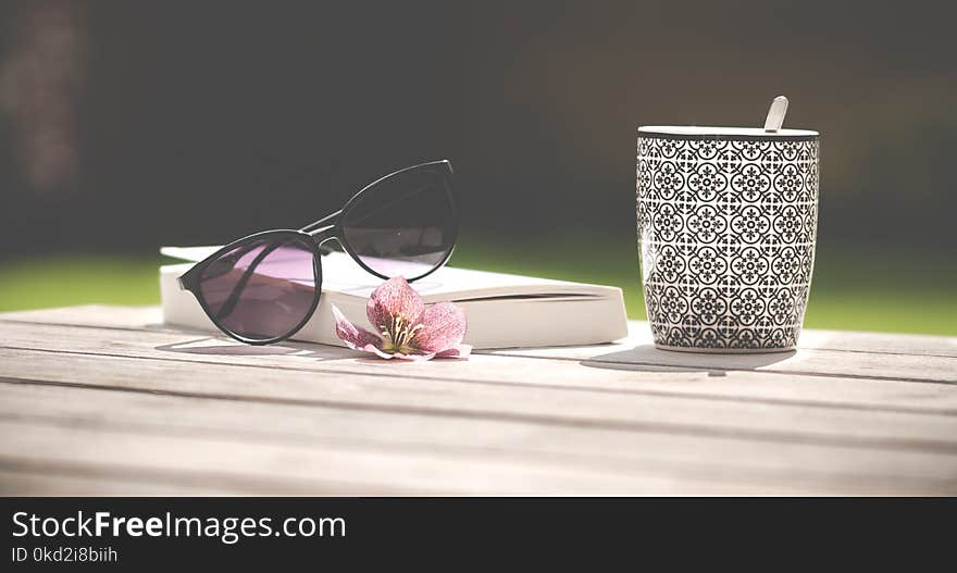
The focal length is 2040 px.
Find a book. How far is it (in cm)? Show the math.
Pixel: (460, 286)
Edge pixels: (160, 286), (626, 319)
Size in the image = √((626 − 160)² + (319 − 286)²) = 467 px
Physical size ≈ 20.5 cm
Depth = focal length × physical size / size in the image = 2040 × 20.5 / 467 = 89.6 cm
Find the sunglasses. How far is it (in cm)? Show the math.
Pixel: (293, 260)
Edge pixels: (203, 310), (454, 199)
Size in the image = √((454 − 203)² + (310 − 199)²) = 274 px
Physical size ≈ 12.2 cm
Depth = focal length × physical size / size in the image = 2040 × 12.2 / 274 = 90.8 cm
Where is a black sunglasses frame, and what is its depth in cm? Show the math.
Pixel: (319, 249)
Edge pixels: (197, 299), (451, 192)
Size in the image = √((451 − 197)² + (299 − 192)²) = 276 px
Physical size ≈ 12.6 cm
Depth = focal length × physical size / size in the image = 2040 × 12.6 / 276 = 93.1 cm
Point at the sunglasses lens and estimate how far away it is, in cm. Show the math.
Pixel: (261, 287)
Edge pixels: (208, 309), (315, 265)
Size in the image = √((315 − 208)² + (309 − 265)²) = 116 px
Physical size ≈ 5.1 cm
Depth = focal length × physical size / size in the image = 2040 × 5.1 / 116 = 89.7 cm
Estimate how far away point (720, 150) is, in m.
0.87
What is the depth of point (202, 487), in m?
0.63
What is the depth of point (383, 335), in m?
0.84
